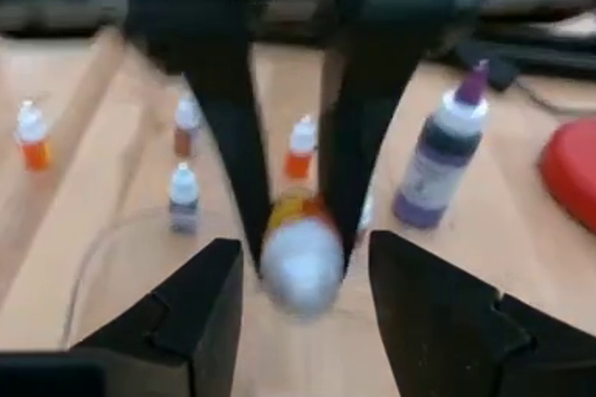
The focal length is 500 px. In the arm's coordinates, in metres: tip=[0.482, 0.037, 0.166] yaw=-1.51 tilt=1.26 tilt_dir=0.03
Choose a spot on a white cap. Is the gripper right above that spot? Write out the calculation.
White cap: at (300, 262)
Spot straight below the gripper: (303, 264)
Error right in the picture ≈ -0.001 m
Error up in the picture ≈ 0.000 m
Picture right, in the arm's axes = (cos(yaw), sin(yaw)) = (cos(-1.51), sin(-1.51)) = (0.061, -0.998)
Picture up, in the arm's axes = (-sin(yaw), cos(yaw)) = (0.998, 0.061)
Move = error right × picture right + error up × picture up = -0.001 × (0.061, -0.998) + 0.000 × (0.998, 0.061) = (0.000, 0.001) m
Target = tip + move = (0.482, 0.037) + (0.000, 0.001) = (0.482, 0.038) m
Distance to move = √(0.000² + 0.001²) = 0.001 m
Lined up (within 0.02 m)? 0.001 < 0.02, so yes
